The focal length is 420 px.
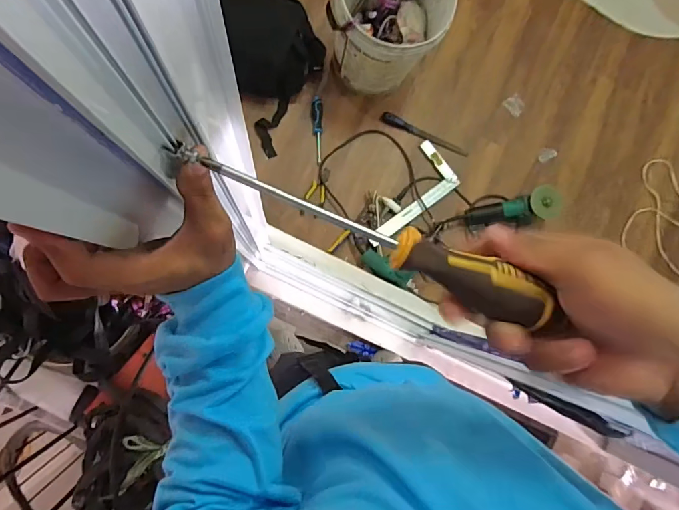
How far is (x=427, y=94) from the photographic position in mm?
1439

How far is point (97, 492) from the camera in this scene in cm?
76.5

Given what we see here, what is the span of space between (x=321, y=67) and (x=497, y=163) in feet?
2.167

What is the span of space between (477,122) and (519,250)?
132.3 centimetres

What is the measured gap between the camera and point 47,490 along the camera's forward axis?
215.5 centimetres

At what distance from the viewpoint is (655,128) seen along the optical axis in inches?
62.48

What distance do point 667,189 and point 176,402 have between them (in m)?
1.814

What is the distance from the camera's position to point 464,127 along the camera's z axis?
1435mm

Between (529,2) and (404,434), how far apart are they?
1.685 meters

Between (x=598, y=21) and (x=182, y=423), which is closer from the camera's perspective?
(x=182, y=423)

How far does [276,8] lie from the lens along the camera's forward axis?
3.842 ft

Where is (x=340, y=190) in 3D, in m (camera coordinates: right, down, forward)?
(-0.001, -0.207, 1.344)

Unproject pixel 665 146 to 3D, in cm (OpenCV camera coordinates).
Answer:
(115.2, -38.5, 157.4)

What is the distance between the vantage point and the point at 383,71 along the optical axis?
1.228m

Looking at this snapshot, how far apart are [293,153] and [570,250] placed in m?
1.191

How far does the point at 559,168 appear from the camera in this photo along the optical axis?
4.867 ft

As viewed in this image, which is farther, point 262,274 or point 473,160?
point 473,160

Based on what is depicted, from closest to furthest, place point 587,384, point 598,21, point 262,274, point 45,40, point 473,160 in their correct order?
point 45,40, point 587,384, point 262,274, point 473,160, point 598,21

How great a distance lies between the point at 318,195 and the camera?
133.4 cm

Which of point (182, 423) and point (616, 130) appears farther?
point (616, 130)

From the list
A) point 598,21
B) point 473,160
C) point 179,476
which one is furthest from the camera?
point 598,21

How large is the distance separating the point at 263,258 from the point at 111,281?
992 millimetres

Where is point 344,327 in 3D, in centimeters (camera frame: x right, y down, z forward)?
(1.3, 22.2, 131.5)
